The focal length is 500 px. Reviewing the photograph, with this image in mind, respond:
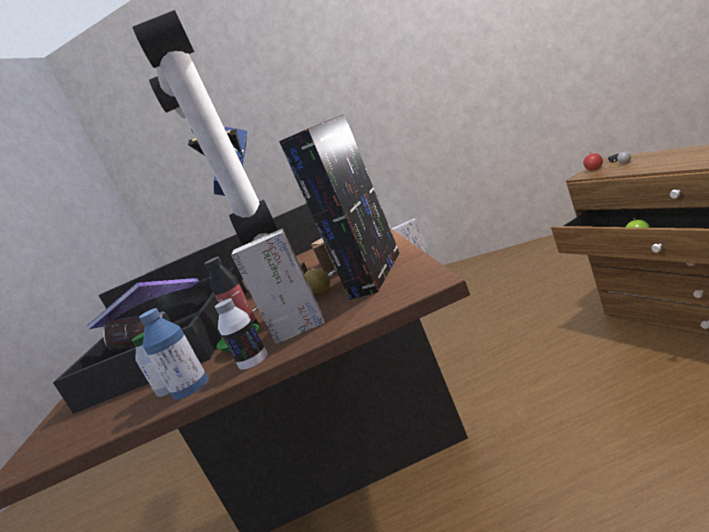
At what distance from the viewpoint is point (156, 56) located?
1.06m

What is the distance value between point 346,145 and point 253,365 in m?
0.46

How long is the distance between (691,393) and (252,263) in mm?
1518

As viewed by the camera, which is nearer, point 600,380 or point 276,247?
point 276,247

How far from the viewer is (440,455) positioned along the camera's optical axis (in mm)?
1812

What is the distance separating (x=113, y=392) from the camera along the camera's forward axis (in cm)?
98.3

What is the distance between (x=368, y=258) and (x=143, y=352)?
429mm

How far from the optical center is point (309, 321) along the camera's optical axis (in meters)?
0.90

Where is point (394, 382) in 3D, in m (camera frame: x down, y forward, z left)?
(0.402, 1.742, -0.139)

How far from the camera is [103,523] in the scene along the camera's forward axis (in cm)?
228.5

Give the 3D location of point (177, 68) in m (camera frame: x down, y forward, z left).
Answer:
(-0.423, 1.083, 0.379)

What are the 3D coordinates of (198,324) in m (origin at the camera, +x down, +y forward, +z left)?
(0.113, 0.983, 0.303)

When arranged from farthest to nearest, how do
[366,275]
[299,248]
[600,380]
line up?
1. [600,380]
2. [299,248]
3. [366,275]

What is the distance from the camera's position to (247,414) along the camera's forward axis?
5.539 feet

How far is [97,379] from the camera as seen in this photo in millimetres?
975

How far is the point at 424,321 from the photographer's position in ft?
9.47

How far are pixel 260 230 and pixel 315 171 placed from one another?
402mm

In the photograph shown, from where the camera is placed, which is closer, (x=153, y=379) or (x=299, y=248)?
(x=153, y=379)

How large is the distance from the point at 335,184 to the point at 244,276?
226mm

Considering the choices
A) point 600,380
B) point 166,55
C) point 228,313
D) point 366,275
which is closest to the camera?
point 228,313

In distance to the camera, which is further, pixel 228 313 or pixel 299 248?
pixel 299 248

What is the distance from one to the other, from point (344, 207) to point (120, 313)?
1.829 feet

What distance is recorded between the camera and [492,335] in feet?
8.01
